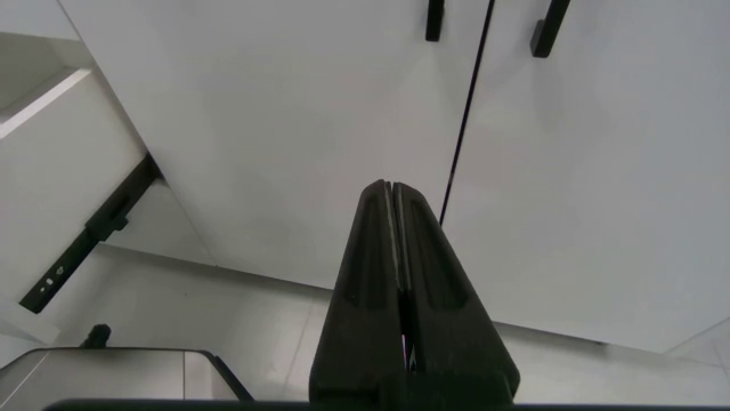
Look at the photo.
Query: The white cabinet doors near (341, 114) are how far from the camera in inches?
Result: The distance from the camera to the white cabinet doors near (341, 114) is 15.2 inches.
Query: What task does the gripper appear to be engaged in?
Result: Apparently opening or closing cabinet furniture
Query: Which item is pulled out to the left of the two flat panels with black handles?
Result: An open white drawer
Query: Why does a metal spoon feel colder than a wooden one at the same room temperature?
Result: Metal conducts heat away from the hand faster than wood does.
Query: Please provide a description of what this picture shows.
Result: A black two-fingered gripper points toward white cabinet doors with black handles, with an open white drawer on a black rail at the left and a pale floor below.
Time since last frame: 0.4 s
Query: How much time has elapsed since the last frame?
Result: 0.4 s
